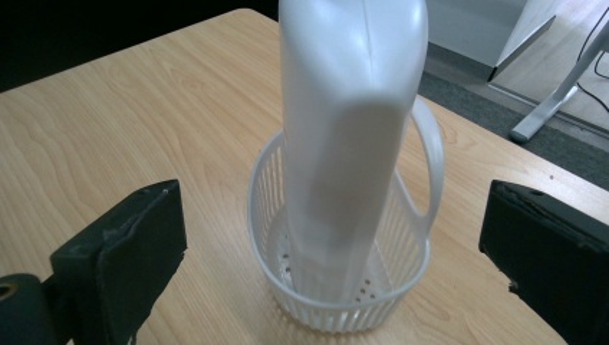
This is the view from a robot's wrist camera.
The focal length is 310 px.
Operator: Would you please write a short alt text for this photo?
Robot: A white plastic bottle stands in a white slatted basket on a wooden-looking table, between two dark gripper fingers.
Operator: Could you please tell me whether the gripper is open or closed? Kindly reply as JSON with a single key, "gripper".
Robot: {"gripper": "open"}
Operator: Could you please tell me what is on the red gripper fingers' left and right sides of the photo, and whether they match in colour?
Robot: The gripper fingers at the left and right are actually black or very dark rather than red, and they do match in colour.
Operator: Estimate the distance between the camera and the spot at x=540, y=105. In centimetres, please. Use a full sentence.
Robot: The range from the camera to the spot at x=540, y=105 is 126.8cm.
Operator: Tell me which of the white plastic bottle at pixel x=352, y=108 and the spot at x=306, y=263 sits nearer to the lens. Use a full sentence.
Robot: Between the white plastic bottle at pixel x=352, y=108 and the spot at x=306, y=263, the one more in the foreground is the white plastic bottle at pixel x=352, y=108.
